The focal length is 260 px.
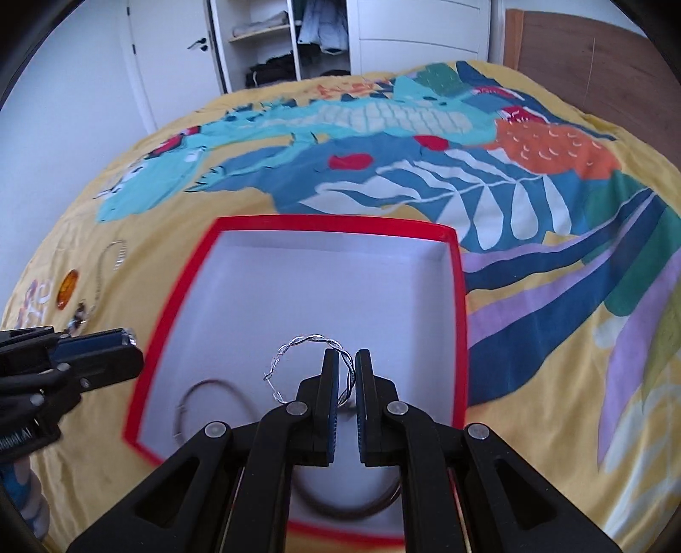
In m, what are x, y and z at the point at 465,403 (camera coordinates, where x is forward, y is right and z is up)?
(0.116, 0.061, -0.058)

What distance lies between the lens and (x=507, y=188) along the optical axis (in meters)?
0.264

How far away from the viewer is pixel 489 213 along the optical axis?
0.784 feet

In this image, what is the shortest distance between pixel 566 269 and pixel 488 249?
0.285ft

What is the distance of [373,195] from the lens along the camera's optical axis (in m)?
0.261

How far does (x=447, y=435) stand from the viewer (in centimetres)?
6.8

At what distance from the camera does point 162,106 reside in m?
1.350

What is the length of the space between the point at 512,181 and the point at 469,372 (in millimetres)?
268

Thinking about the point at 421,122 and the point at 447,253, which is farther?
the point at 421,122

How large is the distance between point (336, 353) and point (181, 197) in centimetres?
36.6

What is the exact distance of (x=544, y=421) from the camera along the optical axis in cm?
12.1

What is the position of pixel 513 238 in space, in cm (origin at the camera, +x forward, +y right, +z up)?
(21.4, 16.1, 5.0)

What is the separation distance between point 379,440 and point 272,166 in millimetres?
361

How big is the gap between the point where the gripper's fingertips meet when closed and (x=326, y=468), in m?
0.072

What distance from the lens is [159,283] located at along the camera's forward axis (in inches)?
8.85

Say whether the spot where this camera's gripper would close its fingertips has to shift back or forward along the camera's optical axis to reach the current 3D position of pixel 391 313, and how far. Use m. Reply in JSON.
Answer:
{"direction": "forward", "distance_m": 0.057}

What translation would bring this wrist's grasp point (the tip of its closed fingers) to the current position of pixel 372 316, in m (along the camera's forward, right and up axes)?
(0.058, 0.017, 0.017)

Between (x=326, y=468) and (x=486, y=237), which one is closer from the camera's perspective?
(x=326, y=468)

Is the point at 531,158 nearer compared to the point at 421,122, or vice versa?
the point at 531,158

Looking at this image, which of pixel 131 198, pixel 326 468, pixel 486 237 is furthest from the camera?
pixel 131 198

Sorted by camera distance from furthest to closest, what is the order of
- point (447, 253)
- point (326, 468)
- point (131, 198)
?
point (131, 198), point (447, 253), point (326, 468)

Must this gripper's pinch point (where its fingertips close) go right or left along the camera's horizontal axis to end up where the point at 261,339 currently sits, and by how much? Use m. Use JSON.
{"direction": "left", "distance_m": 0.064}

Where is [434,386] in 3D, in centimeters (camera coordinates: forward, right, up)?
(15.1, 5.5, -6.1)

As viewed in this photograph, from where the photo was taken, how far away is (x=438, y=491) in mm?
44

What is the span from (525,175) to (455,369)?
1.006 ft

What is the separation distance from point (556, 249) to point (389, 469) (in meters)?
0.248

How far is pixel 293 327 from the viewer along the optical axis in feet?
0.620
